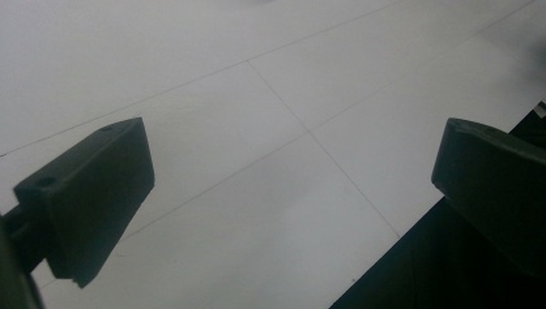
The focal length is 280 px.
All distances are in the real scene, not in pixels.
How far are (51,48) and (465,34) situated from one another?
1.481 feet

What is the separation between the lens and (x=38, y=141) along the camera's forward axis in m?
0.195

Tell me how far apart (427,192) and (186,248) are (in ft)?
0.632

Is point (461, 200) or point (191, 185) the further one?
point (191, 185)

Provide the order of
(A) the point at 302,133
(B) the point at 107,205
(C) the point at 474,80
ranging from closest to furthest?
(B) the point at 107,205 < (A) the point at 302,133 < (C) the point at 474,80

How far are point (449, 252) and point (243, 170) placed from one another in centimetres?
16.6

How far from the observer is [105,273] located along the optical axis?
165 millimetres

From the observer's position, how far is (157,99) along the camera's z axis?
229mm

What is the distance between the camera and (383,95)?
277mm

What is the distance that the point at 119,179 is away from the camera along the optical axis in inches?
2.75

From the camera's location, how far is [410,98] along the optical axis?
282 millimetres

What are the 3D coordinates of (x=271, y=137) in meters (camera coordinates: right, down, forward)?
(-0.002, -0.014, 0.231)

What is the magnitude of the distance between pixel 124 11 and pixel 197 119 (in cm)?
14.5

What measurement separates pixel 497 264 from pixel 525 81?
24.5 cm

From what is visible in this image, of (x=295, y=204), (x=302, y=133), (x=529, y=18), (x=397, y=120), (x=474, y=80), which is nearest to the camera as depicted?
(x=295, y=204)

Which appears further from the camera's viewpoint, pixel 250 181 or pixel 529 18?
pixel 529 18

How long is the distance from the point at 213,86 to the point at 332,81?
0.372ft

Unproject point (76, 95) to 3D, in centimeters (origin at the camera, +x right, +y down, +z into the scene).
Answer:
(-15.2, -4.5, 21.8)

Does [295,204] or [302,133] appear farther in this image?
[302,133]

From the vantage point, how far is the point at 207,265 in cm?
17.7

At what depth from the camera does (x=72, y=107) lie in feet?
0.697

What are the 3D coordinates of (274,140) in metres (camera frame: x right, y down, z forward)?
(0.002, -0.012, 0.231)

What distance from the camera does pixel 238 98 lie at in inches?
9.62
